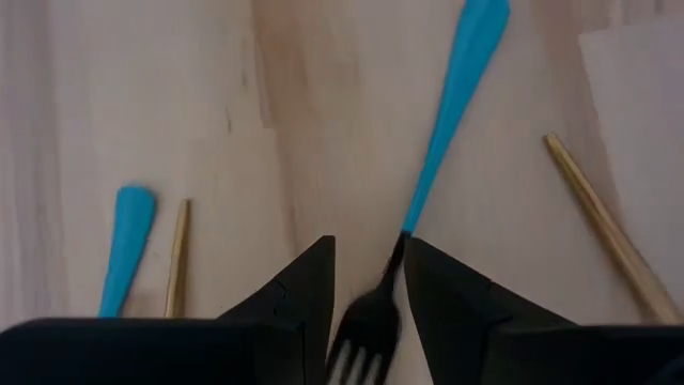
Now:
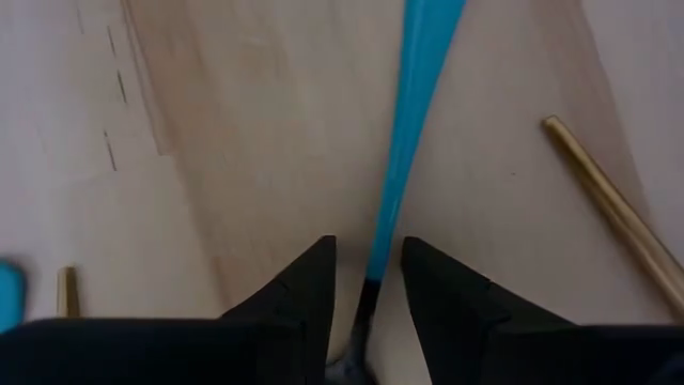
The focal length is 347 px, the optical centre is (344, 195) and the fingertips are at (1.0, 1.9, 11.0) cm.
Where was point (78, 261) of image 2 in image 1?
[194, 195]
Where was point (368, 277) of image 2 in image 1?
[403, 228]
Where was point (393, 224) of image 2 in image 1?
[425, 198]
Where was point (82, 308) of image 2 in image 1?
[192, 230]
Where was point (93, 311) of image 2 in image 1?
[198, 238]
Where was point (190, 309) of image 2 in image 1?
[268, 247]
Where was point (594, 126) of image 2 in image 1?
[582, 145]
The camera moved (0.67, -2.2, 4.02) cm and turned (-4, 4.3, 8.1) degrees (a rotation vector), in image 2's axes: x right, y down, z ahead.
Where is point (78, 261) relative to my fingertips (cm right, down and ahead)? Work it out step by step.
Same point in image 1: (194, 195)
Lens distortion: small
Corrected for the turn = (194, 195) rotated by (4, -4.3, -8.1) degrees = (162, 194)
Parallax in x = 162 - 78 = 84 px
Pixels from centre = 162 - 344 = -182 px
Depth = (focal length * move right - pixels from centre * move ahead) / parallax = (347 * 0.67 - (-182) * 4.02) / 84 = (232.49 - (-731.64)) / 84 = 964.13 / 84 = 11.5 cm
Right of the camera = (x - centre x) * depth / focal length = (78 - 344) * 11.5 / 347 = -8.8 cm
Down from the camera = (y - centre y) * depth / focal length = (261 - 195) * 11.5 / 347 = 2.2 cm
Offset = (right, down, depth) - fingertips = (-8.8, 2.2, 11.5) - (1.0, 1.9, 11.0) = (-9.8, 0.3, 0.5) cm
Would the fingertips close on that exact spot? no
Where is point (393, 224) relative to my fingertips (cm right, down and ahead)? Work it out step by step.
Same point in image 1: (425, 198)
Lens distortion: small
Corrected for the turn = (425, 198) rotated by (4, -4.3, -8.1) degrees = (396, 164)
Parallax in y = 164 - 224 = -60 px
Pixels from centre = 164 - 195 = -31 px
Depth = (focal length * move down - pixels from centre * move ahead) / parallax = (347 * (-2.2) - (-31) * 4.02) / (-60) = (-763.4 - (-124.62)) / (-60) = -638.78 / (-60) = 10.6 cm
Right of the camera = (x - centre x) * depth / focal length = (393 - 344) * 10.6 / 347 = 1.5 cm
Down from the camera = (y - centre y) * depth / focal length = (224 - 195) * 10.6 / 347 = 0.9 cm
Offset = (right, down, depth) - fingertips = (1.5, 0.9, 10.6) - (1.0, 1.9, 11.0) = (0.5, -1.0, -0.4) cm
Would the fingertips close on that exact spot? maybe
